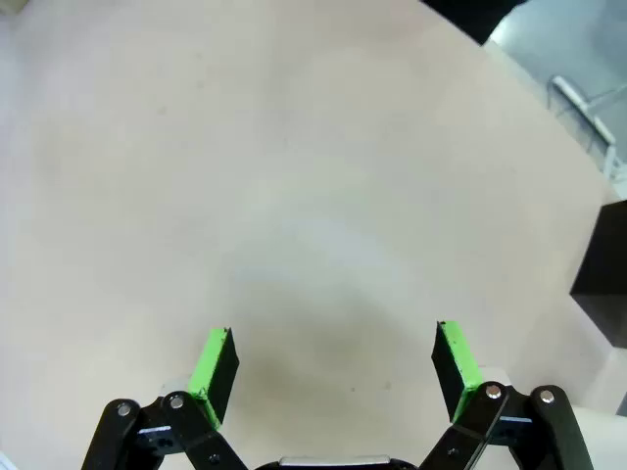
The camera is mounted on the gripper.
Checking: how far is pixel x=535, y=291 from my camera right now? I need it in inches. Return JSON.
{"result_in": 10.6}
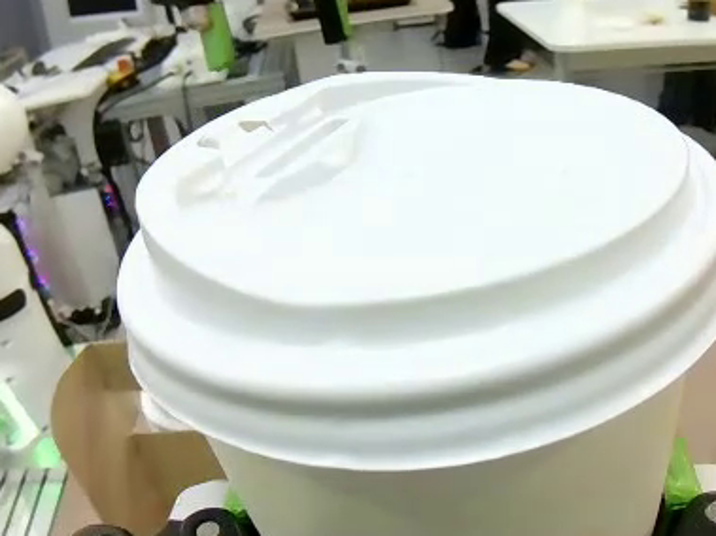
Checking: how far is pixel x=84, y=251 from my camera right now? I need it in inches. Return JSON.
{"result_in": 90.8}
